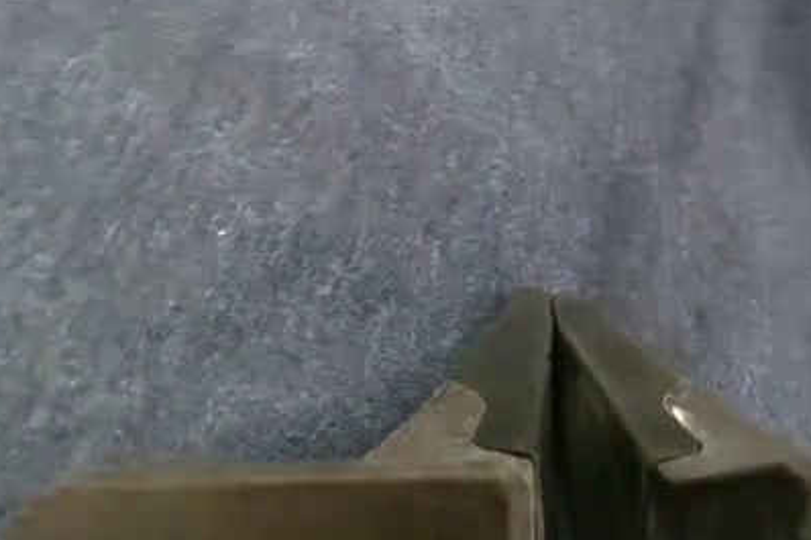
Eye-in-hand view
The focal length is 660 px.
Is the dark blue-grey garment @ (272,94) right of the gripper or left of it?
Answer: left
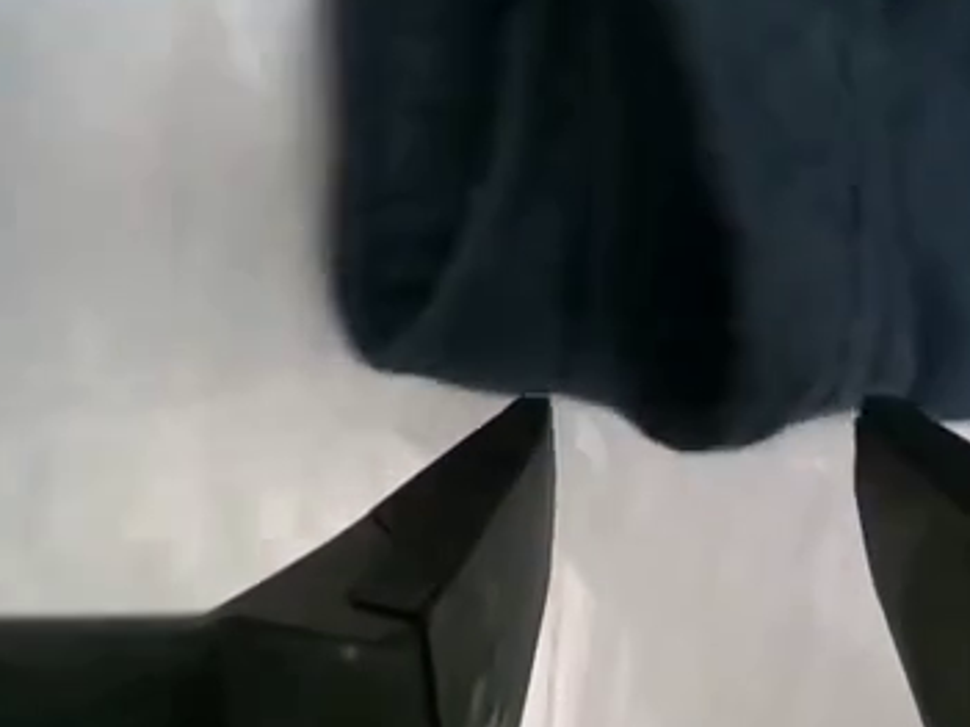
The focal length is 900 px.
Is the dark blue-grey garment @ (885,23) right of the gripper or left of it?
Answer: right
